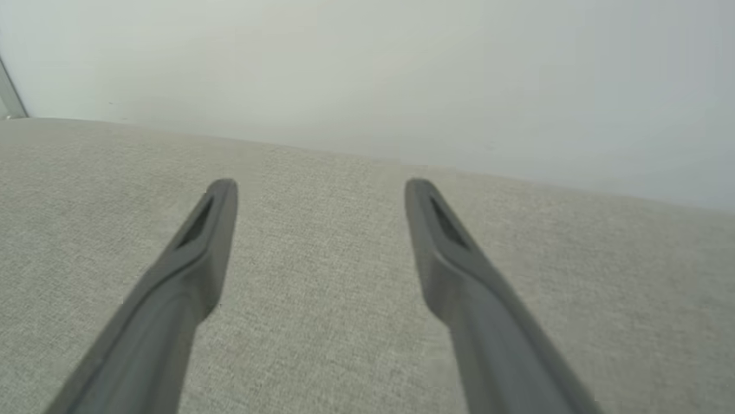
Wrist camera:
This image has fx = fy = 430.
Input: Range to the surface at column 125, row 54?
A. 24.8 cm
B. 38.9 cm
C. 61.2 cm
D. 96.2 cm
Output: C.
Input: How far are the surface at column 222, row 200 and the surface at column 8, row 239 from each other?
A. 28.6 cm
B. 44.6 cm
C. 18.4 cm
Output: A.
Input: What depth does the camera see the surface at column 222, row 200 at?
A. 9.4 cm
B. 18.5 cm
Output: A.
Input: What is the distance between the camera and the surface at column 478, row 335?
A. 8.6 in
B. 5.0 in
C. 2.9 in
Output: C.
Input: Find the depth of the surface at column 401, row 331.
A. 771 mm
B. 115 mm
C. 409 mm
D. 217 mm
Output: D.
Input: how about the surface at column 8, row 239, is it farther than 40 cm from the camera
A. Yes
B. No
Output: B.
